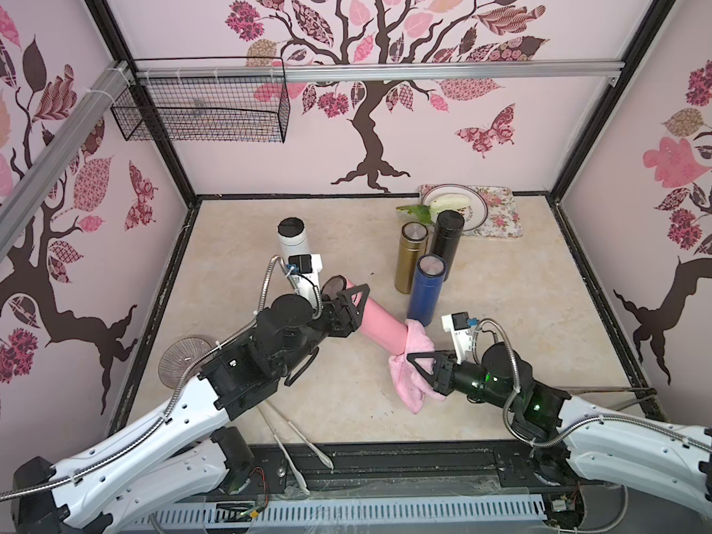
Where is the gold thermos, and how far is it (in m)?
(414, 237), 0.859 m
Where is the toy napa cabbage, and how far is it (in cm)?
(440, 203), 115.5 cm
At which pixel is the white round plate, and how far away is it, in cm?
(460, 198), 116.8 cm
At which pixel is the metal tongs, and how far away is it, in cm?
(319, 452), 75.1 cm
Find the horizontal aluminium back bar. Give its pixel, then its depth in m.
(141, 69), 0.931 m
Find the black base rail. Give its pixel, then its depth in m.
(344, 470), 0.763 m
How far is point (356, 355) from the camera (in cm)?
90.4
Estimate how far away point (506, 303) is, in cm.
99.1
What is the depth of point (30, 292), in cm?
66.2
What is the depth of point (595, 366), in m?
0.90
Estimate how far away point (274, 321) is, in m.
0.50
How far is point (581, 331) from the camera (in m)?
0.95
